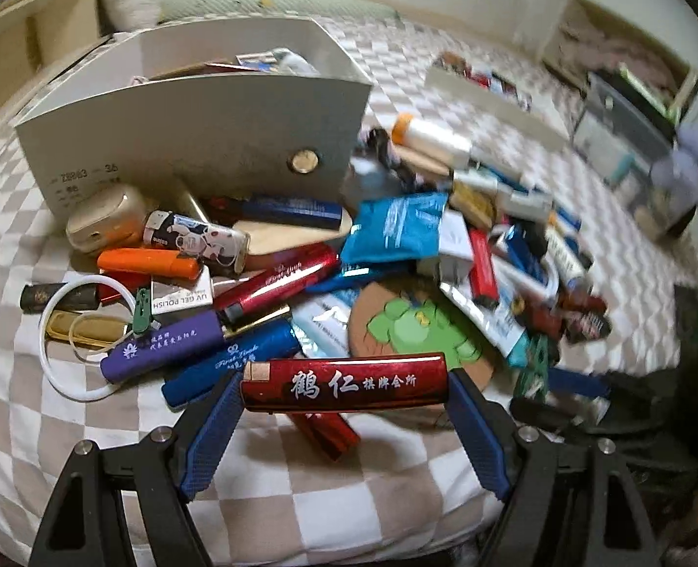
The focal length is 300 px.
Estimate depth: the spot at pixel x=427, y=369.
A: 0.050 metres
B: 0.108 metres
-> B
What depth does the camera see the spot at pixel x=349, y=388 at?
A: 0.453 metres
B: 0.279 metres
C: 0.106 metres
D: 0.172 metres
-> C
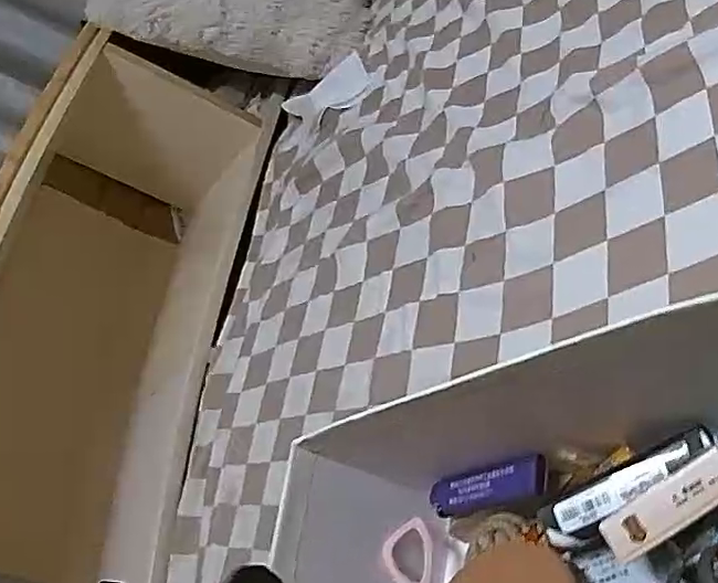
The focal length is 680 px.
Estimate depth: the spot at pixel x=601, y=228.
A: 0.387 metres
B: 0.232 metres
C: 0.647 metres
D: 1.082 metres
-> A
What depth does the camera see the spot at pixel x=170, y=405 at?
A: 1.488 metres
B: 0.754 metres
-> B
